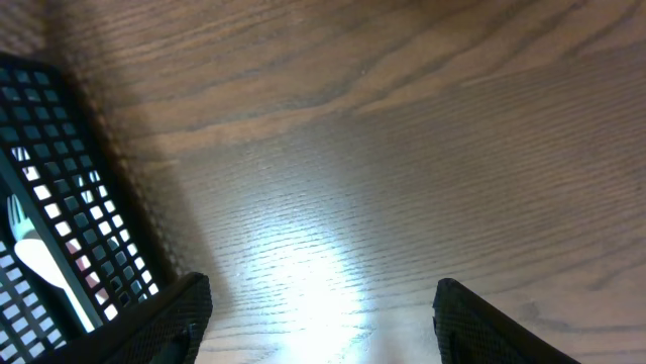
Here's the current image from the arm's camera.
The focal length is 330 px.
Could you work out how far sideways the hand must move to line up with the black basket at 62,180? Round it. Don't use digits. Left: seventeen centimetres.
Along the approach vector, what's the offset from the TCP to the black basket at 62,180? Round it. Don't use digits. Twelve centimetres.
